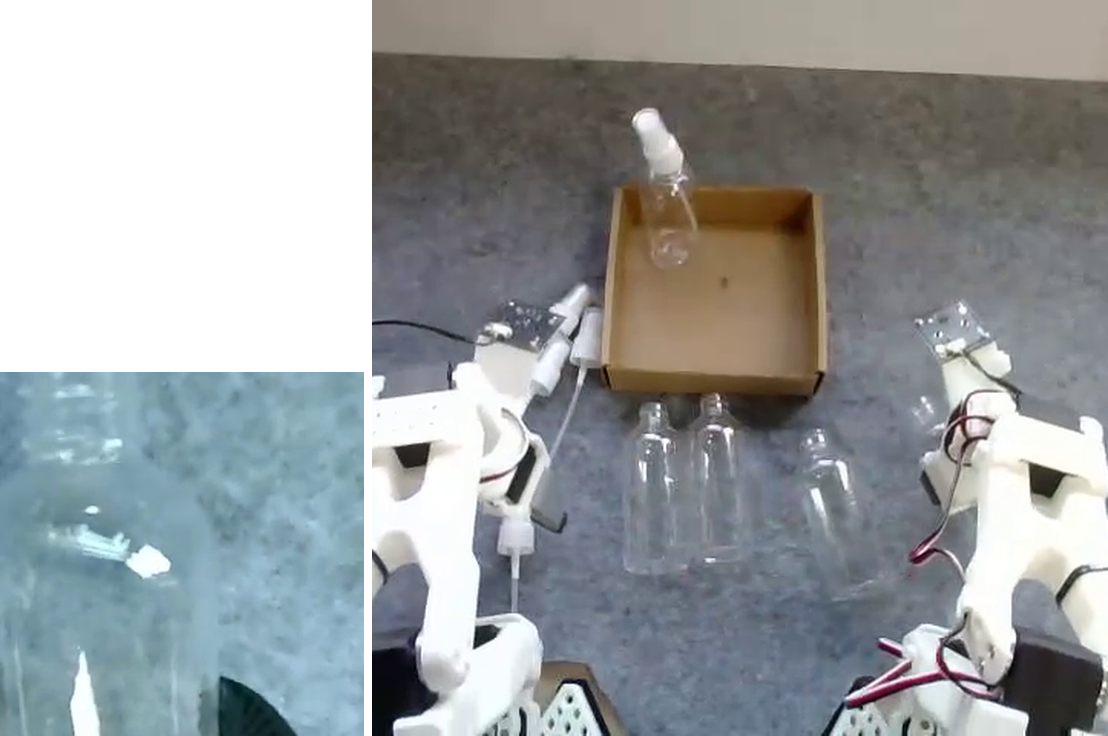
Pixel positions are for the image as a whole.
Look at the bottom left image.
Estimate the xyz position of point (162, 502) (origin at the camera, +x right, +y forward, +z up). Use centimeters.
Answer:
(-0.4, 11.7, 1.0)

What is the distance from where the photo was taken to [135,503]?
11.3 centimetres

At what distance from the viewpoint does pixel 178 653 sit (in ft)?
0.403

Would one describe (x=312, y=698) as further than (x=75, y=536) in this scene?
Yes

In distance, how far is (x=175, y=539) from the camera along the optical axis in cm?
11.8

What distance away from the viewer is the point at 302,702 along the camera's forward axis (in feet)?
0.457

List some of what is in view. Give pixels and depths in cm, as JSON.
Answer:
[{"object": "carpet", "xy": [356, 407], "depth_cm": 12.4}]

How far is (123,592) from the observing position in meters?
0.117

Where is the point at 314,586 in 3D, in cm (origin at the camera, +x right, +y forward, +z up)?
(2.7, 13.2, -0.7)

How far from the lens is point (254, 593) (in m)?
0.130

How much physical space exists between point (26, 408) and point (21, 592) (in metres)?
0.034

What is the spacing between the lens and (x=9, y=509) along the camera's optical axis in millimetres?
113

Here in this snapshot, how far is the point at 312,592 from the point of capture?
13.2 centimetres

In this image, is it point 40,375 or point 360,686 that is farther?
point 360,686

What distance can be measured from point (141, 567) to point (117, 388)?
33mm
